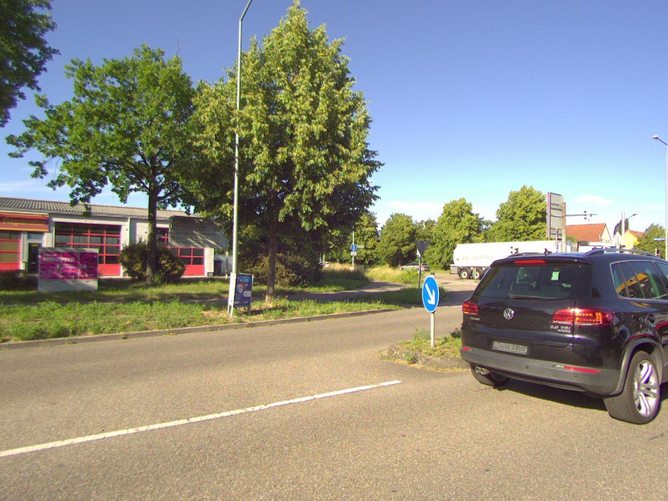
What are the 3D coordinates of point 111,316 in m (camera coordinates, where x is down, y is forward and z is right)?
(1.54, 9.84, -5.36)

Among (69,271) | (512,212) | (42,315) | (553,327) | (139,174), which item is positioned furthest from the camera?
(512,212)

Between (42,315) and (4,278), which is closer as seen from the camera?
(42,315)

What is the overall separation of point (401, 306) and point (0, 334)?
487 inches

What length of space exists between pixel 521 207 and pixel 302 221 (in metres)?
56.5

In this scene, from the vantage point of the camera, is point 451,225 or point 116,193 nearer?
point 116,193

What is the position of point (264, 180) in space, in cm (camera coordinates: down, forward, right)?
(-201, 1256, -209)

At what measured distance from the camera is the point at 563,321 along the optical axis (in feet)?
13.8

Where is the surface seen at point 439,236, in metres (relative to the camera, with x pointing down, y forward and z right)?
(-2.33, 74.08, 18.29)

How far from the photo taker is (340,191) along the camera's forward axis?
47.6 feet

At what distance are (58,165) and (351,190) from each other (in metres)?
11.6

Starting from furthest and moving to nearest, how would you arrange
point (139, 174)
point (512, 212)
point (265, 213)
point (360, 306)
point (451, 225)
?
point (451, 225)
point (512, 212)
point (139, 174)
point (360, 306)
point (265, 213)

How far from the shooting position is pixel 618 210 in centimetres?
4183

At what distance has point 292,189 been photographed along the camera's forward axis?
13225mm

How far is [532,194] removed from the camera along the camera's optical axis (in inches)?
2425

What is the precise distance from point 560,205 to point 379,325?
1145 inches

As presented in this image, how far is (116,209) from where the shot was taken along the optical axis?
29533 millimetres

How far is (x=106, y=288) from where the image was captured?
1627 centimetres

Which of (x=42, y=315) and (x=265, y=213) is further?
(x=265, y=213)

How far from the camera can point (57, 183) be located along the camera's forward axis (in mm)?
15675

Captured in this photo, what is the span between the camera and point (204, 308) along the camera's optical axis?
40.1 ft

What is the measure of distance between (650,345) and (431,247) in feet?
248

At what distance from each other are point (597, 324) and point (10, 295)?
16981mm
